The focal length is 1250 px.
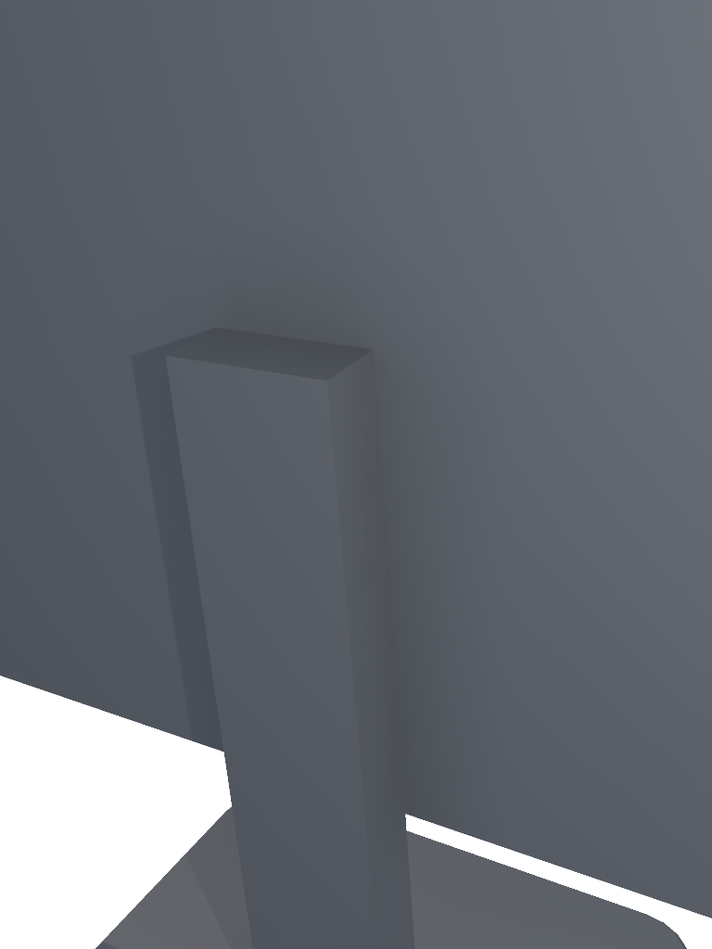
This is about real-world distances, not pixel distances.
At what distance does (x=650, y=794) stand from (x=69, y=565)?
22.5cm

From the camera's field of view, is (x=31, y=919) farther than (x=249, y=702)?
Yes

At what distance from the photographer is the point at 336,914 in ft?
1.411

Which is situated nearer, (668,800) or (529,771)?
(668,800)

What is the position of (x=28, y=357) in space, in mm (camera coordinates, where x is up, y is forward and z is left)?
(40, 432, 113)

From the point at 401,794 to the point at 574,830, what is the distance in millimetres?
61

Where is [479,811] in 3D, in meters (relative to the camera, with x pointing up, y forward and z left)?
(-0.111, 0.411, -0.041)

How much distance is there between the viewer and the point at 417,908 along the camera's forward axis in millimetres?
523

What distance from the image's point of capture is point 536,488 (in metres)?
0.347

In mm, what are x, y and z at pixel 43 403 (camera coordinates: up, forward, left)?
(25, 438, 109)

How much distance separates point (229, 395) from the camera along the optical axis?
1.165ft

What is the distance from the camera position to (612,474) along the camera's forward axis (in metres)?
0.333

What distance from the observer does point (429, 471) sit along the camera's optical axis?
36.4 cm

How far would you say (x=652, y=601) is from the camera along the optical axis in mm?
343

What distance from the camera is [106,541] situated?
0.452 m

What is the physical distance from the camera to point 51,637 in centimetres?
49.3

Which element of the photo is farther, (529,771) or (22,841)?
(22,841)

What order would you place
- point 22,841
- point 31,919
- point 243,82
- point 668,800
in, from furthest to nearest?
1. point 22,841
2. point 31,919
3. point 668,800
4. point 243,82

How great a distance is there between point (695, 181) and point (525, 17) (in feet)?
0.182

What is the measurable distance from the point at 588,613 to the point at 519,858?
242mm

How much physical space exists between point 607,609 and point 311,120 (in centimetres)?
15.7

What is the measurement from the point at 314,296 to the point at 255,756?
0.158 m

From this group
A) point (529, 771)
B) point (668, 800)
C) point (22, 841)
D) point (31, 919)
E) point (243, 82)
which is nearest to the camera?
point (243, 82)
